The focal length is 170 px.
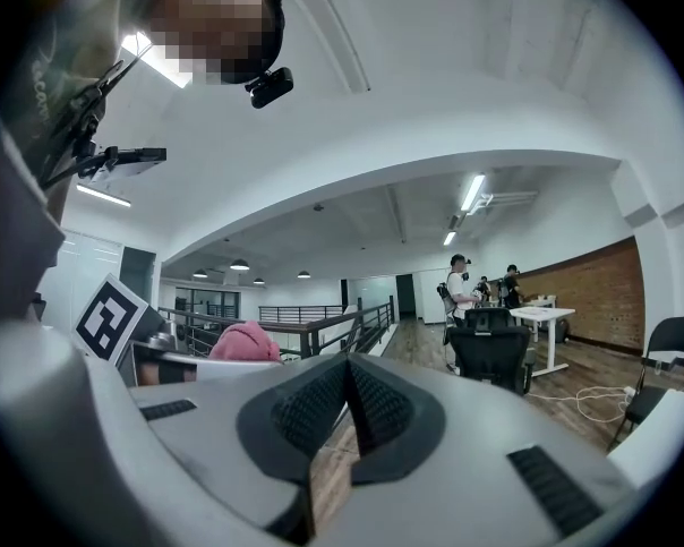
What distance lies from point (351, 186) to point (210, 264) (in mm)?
6611

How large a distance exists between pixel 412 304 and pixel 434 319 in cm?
90.1

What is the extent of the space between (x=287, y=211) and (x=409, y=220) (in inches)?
152.48

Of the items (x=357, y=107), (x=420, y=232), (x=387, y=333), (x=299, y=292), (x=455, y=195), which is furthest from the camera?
(x=299, y=292)

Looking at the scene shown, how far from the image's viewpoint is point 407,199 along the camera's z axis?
3.499 m

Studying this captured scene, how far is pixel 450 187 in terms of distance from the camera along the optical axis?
294.3cm

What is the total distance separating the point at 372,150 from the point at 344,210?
2787mm

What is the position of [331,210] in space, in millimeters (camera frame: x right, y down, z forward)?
(-257, -1484, 3811)

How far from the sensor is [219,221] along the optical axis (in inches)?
76.93

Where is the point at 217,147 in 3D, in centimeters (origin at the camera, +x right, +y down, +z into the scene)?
(-191.9, -188.8, 187.9)

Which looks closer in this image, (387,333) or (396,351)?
(396,351)

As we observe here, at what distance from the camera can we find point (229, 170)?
6.600 ft

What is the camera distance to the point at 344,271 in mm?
5877

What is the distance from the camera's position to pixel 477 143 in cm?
82.4

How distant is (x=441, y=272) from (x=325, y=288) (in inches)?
158.41

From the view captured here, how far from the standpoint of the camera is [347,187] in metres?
1.322

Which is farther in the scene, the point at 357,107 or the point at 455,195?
the point at 455,195

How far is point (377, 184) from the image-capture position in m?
1.272

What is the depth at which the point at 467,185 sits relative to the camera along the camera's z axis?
2788mm

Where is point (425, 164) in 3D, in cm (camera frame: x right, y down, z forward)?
(61.0, -79.5, 102.9)

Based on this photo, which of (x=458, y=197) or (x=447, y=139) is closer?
(x=447, y=139)

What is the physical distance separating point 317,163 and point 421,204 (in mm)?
3230

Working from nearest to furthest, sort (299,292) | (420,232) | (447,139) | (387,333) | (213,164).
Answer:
1. (447,139)
2. (213,164)
3. (387,333)
4. (420,232)
5. (299,292)
